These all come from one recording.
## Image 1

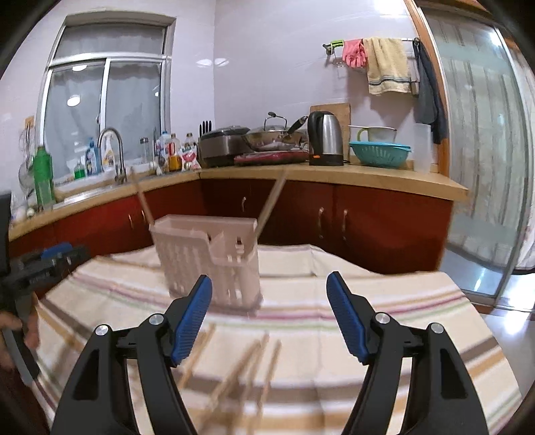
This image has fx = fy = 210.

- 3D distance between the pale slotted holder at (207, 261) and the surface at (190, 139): 127.6cm
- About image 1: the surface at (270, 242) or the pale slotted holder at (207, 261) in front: The pale slotted holder at (207, 261)
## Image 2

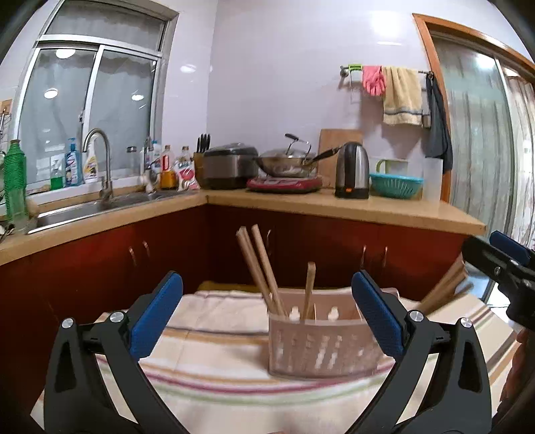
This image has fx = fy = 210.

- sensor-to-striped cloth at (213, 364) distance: 27.8cm
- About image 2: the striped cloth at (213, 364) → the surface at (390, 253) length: 60.5cm
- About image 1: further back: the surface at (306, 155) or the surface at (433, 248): The surface at (306, 155)
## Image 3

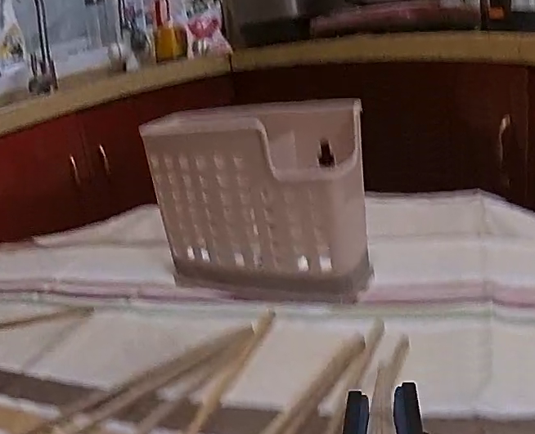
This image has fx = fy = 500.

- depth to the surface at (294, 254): 38.9cm
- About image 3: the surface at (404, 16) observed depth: 92.6cm
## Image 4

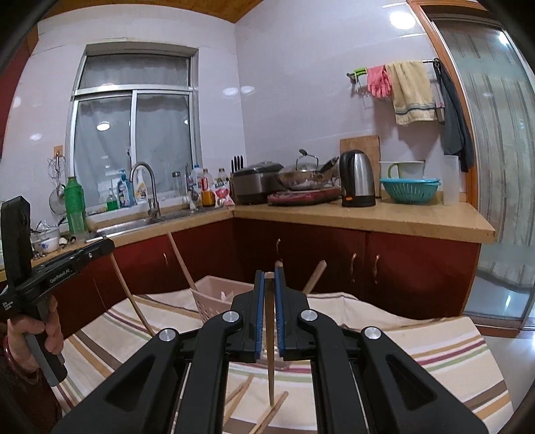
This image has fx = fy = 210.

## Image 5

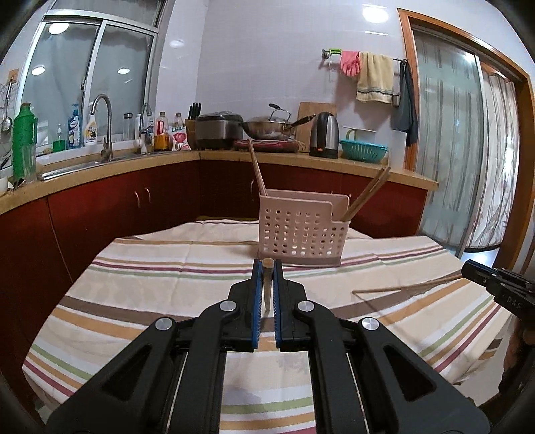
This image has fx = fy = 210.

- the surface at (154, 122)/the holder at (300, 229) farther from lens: The surface at (154, 122)
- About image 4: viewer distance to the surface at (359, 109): 98.7cm
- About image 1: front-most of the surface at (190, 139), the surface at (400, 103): The surface at (400, 103)
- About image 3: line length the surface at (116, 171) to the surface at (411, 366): 86.3cm
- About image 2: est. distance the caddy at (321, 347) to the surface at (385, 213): 49.1cm
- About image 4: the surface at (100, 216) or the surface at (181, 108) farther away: The surface at (181, 108)
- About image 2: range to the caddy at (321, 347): 22.2cm
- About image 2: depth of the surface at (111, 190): 85.1cm
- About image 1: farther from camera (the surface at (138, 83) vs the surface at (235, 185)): The surface at (138, 83)
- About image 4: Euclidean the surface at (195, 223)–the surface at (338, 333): 97.1cm
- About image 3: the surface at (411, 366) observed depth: 29.6cm
